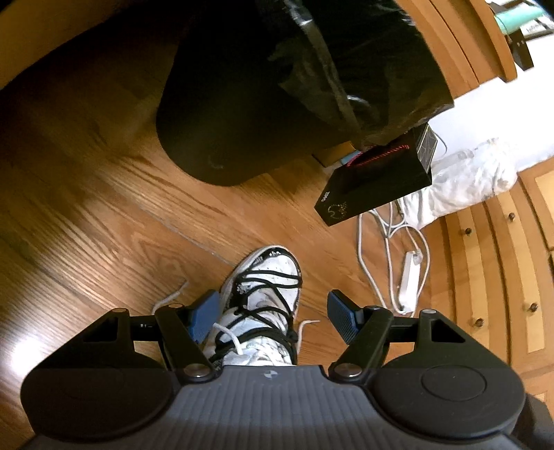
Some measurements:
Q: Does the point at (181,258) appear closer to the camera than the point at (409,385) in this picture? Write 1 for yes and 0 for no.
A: 0
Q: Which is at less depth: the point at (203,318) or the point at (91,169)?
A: point at (203,318)
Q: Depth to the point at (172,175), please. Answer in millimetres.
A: 305
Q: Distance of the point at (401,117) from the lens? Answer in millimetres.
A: 172
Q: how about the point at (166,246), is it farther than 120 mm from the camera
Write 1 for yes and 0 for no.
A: 1
